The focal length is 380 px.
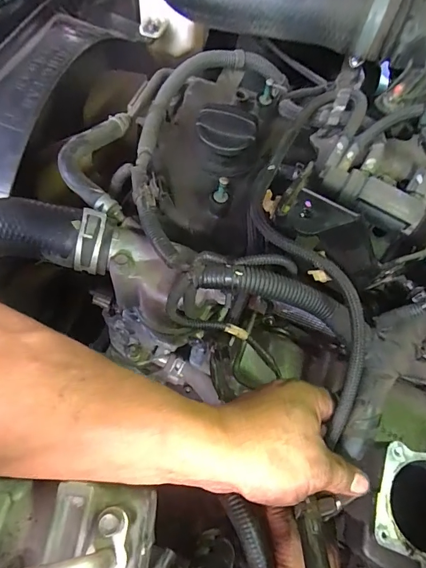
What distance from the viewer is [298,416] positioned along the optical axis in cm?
23.3

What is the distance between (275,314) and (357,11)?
27.2 cm

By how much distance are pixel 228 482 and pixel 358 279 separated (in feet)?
0.579

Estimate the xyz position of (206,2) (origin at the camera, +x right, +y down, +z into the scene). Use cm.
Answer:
(-0.7, -27.0, 40.3)

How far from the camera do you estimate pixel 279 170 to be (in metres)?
0.373

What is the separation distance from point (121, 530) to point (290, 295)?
0.639 feet

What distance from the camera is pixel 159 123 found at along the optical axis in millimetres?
377

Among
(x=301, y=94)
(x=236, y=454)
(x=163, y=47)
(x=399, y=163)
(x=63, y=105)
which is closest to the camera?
(x=236, y=454)

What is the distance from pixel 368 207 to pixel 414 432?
213 millimetres

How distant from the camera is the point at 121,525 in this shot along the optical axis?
205mm

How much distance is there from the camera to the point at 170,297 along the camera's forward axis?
291 millimetres

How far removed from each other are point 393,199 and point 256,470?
0.745 ft

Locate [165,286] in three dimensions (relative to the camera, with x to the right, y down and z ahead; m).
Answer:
(-0.039, 0.005, 0.308)

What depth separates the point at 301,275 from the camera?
11.55 inches

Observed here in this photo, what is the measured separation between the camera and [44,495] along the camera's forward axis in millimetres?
241

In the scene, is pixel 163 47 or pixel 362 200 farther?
pixel 163 47

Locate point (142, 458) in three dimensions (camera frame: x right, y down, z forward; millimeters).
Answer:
(-41, 104, 210)

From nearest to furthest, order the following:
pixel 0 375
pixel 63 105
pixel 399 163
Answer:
pixel 0 375
pixel 399 163
pixel 63 105

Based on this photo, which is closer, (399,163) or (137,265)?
(137,265)

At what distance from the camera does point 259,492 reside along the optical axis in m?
0.217

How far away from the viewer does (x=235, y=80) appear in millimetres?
444

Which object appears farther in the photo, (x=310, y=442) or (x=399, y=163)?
(x=399, y=163)

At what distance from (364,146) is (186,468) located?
283 mm
